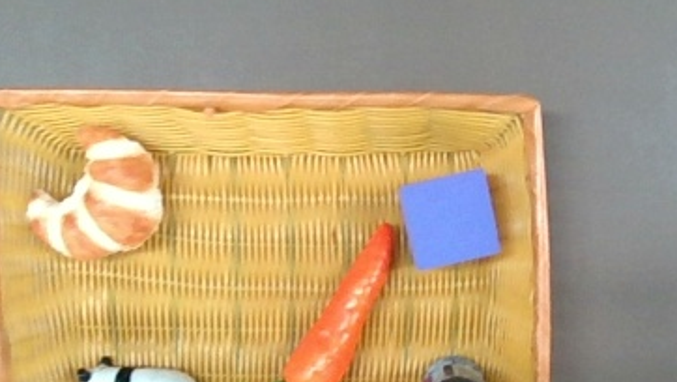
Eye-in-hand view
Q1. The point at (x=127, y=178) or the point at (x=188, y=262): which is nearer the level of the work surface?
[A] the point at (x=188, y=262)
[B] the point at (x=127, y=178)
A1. A

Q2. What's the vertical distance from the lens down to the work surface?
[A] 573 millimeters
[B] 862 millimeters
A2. A

